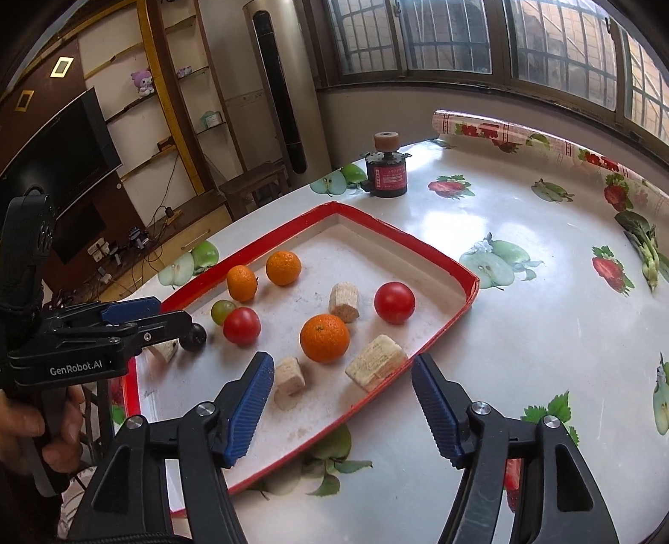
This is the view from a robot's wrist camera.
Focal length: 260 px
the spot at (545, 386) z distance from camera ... 13.4 cm
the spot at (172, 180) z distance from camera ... 166.8 cm
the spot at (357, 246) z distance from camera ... 28.7 cm
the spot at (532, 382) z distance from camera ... 14.1 cm
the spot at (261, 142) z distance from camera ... 193.2 cm
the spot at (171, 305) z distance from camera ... 24.6 cm
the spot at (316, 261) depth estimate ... 28.1 cm
